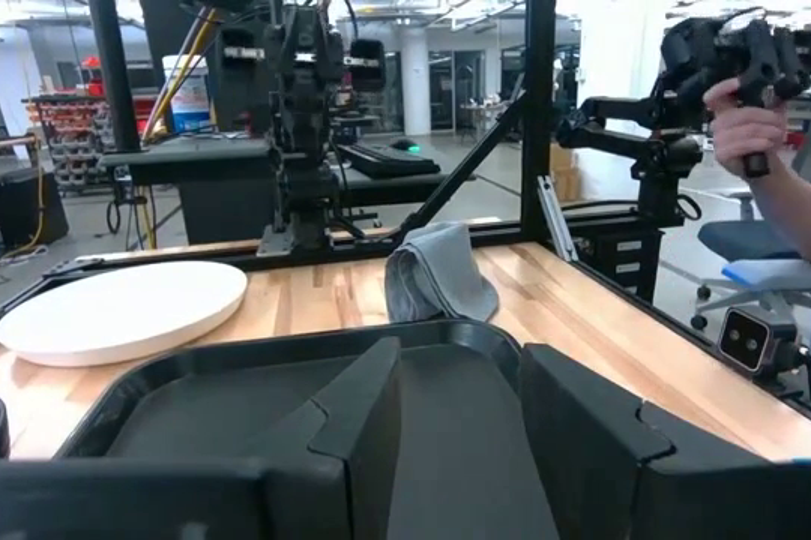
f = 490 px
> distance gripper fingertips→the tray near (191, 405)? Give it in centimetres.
37.2cm
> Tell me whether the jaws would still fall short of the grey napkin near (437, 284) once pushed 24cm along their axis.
Yes
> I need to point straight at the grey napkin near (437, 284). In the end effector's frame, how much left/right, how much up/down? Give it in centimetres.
Right by 1.1cm and down by 13.9cm
